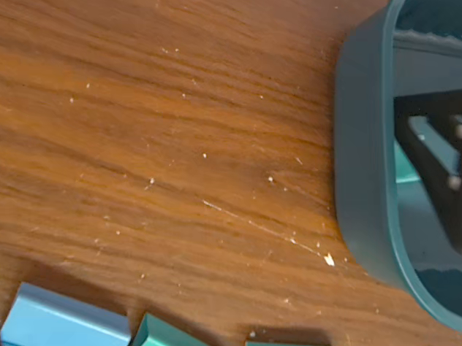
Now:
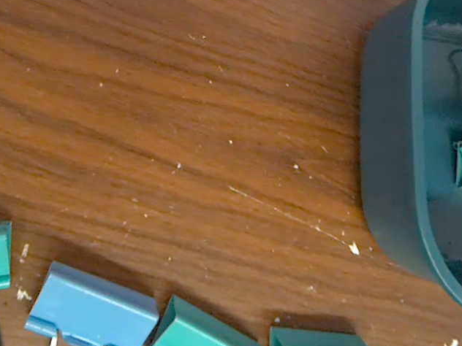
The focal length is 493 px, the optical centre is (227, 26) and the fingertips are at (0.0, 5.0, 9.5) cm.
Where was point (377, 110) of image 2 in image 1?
[349, 121]
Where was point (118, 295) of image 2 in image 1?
[89, 316]
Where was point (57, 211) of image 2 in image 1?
[26, 230]
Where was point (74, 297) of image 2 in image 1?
[43, 319]
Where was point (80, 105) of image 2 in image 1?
[51, 121]
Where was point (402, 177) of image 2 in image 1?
[374, 188]
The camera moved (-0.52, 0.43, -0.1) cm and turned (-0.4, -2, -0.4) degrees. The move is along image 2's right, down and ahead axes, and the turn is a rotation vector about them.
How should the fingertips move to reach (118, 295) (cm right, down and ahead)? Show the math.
Match in image 1: (89, 316)
Lens distortion: small, but non-square pixels can throw off triangulation
Depth by eye ≈ 22.0 cm
Right of the camera ≈ -4.9 cm
Down from the camera ≈ 11.2 cm
From the fingertips = (right, down, depth) − fingertips = (-4.9, 11.2, 22.0) − (0.0, 5.0, 9.5) = (-4.9, 6.2, 12.5) cm
If I closed now, would that point be between the fingertips? no
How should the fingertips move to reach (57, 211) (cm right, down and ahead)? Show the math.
Match in image 1: (26, 230)
Lens distortion: small
With the camera's turn undone = (26, 230) rotated by (0.4, 2, 0.4) degrees = (45, 222)
Disparity in x = 45 − 57 = -12 px
Pixels from centre = 45 − 227 = -182 px
Depth = (focal length × move right − pixels from centre × move ahead) / disparity = (493 × (-0.52) − (-182) × (-0.1)) / (-12) = (-256.36 − 18.2) / (-12) = -274.56 / (-12) = 22.9 cm
Right of the camera ≈ -7.9 cm
Down from the camera ≈ 8.0 cm
From the fingertips = (right, down, depth) − fingertips = (-7.9, 8.0, 22.9) − (0.0, 5.0, 9.5) = (-7.9, 3.0, 13.4) cm
If I closed now, would that point be between the fingertips? no
